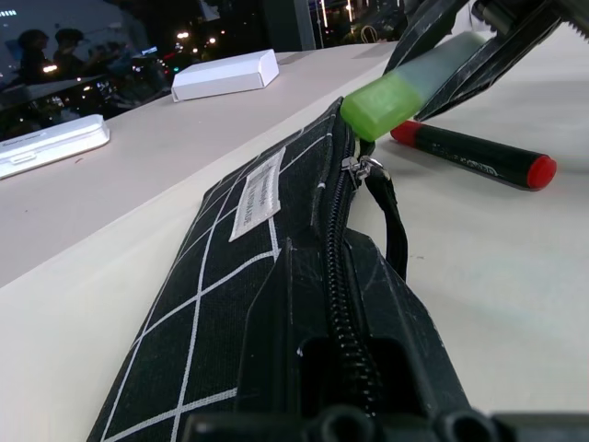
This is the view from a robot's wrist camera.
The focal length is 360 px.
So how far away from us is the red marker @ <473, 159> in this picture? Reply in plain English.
From where the picture was taken, the red marker @ <473, 159> is about 8.7 in away.

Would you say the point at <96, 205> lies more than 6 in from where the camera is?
yes

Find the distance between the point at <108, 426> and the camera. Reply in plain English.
Relative to the camera, the point at <108, 426> sits at a depth of 4.7 in.

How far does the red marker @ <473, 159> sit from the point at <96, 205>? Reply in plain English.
Going straight from the point at <96, 205> to the red marker @ <473, 159> covers 11.7 in.

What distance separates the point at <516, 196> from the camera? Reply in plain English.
From where the picture was taken, the point at <516, 196> is about 7.7 in away.

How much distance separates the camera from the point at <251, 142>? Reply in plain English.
The distance from the camera to the point at <251, 142> is 13.6 in.

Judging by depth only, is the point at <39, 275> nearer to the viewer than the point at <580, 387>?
no

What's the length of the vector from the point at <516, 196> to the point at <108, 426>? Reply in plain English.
Measured in 3D, the distance from the point at <516, 196> to the point at <108, 426> is 8.5 in.

